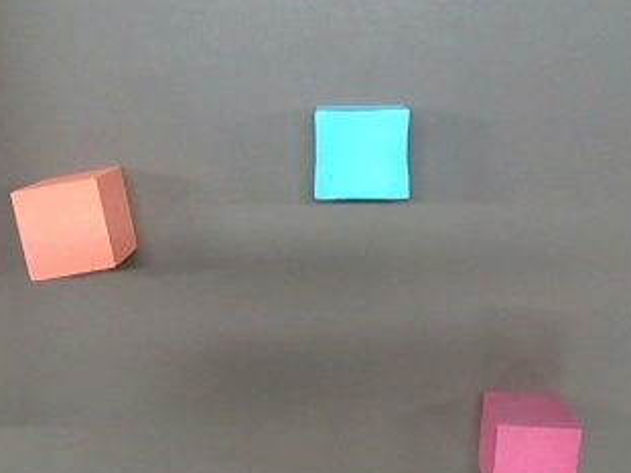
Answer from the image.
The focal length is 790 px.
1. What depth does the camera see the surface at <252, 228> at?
0.580 m
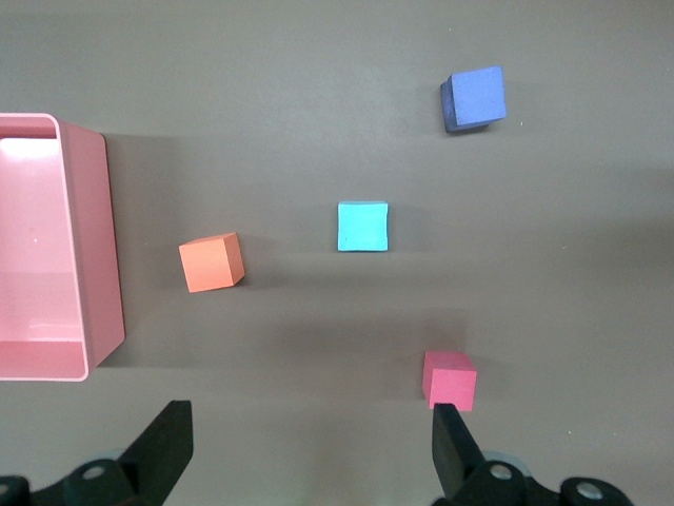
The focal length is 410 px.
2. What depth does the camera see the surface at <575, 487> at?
0.097 m
